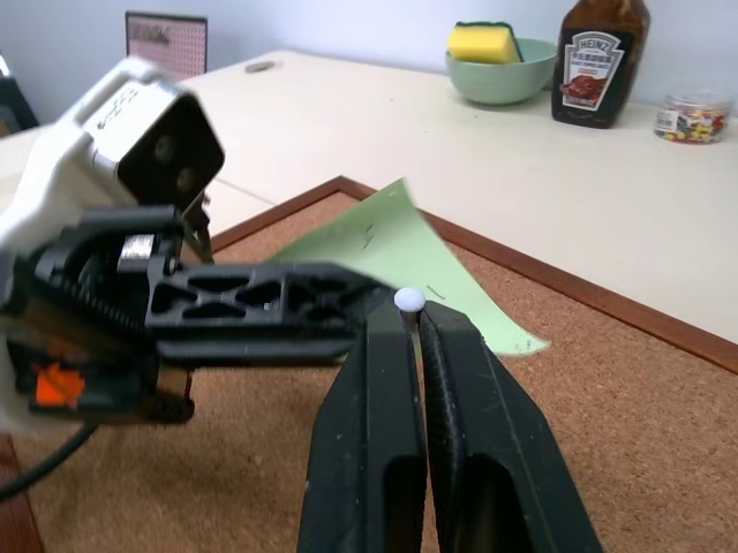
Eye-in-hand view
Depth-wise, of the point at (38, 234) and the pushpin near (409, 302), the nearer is the pushpin near (409, 302).
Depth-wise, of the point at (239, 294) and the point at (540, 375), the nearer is the point at (239, 294).
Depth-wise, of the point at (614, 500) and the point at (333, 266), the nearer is the point at (333, 266).
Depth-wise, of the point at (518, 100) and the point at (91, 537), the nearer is the point at (91, 537).
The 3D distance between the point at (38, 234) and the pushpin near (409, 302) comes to 11.1 centimetres.
